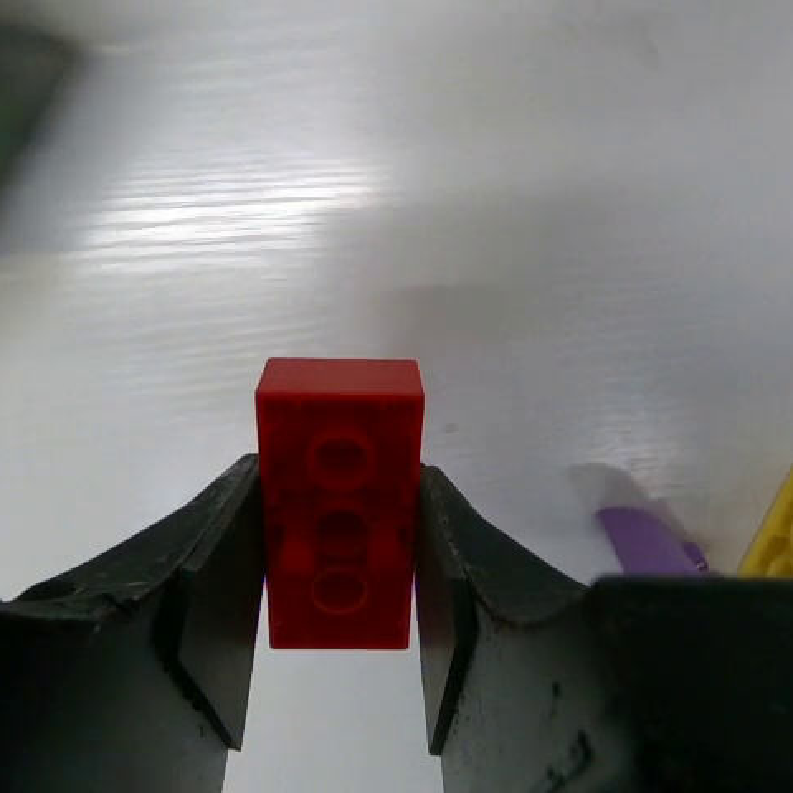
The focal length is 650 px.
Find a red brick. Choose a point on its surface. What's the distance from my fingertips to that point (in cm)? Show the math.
Where the fingertips would meet: at (340, 475), depth ≈ 14.9 cm
Red brick: at (339, 512), depth ≈ 13.0 cm
Forward = object depth - fingertip depth = 13.0 - 14.9 = -1.9 cm
Right of the fingertips ≈ 0.1 cm
Down from the fingertips ≈ 0.5 cm
Straight-line distance = √(forward² + right² + down²) = √((-1.9)² + 0.1² + 0.5²) = 2.0 cm
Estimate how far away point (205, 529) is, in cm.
9.9
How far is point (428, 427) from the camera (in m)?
0.21
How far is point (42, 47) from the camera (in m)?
0.16
